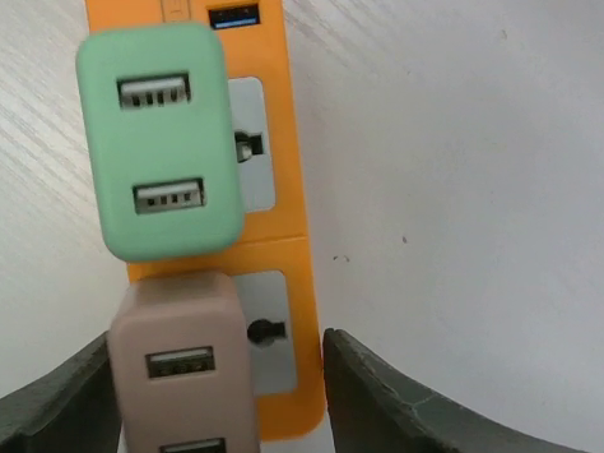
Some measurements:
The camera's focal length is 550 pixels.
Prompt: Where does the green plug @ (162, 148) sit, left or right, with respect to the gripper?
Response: For the green plug @ (162, 148), it's left.

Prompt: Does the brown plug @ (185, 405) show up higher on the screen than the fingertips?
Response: No.

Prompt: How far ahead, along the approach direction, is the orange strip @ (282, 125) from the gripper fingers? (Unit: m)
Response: I'd say 0.04 m.

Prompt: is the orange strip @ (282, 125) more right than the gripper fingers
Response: Yes.

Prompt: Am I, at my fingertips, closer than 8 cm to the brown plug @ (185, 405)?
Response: Yes.

